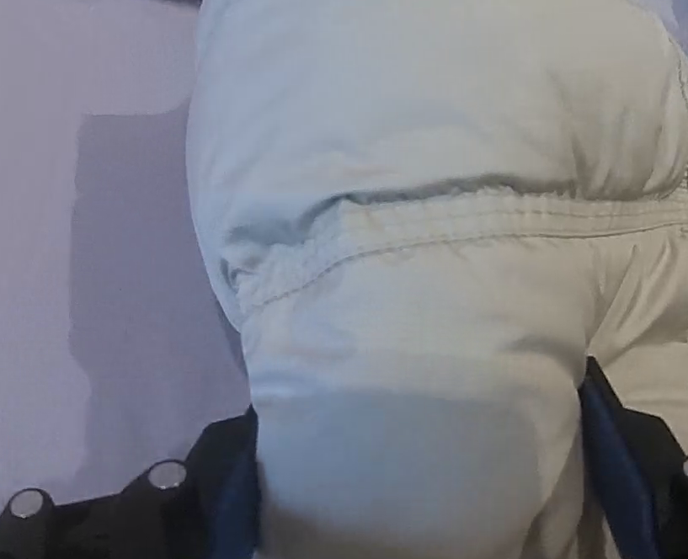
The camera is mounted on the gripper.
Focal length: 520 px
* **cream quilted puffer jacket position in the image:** column 456, row 167
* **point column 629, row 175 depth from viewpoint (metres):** 0.111
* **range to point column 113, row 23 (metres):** 0.219
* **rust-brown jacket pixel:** rust-brown jacket not found
